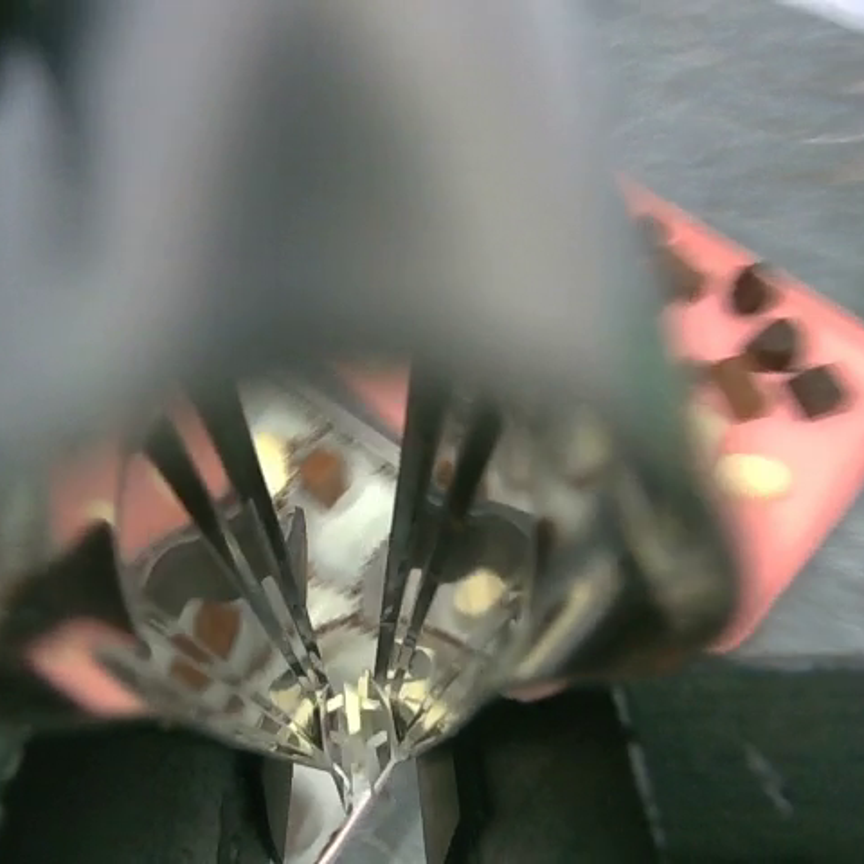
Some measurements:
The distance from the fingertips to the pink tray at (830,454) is 32.8 cm.
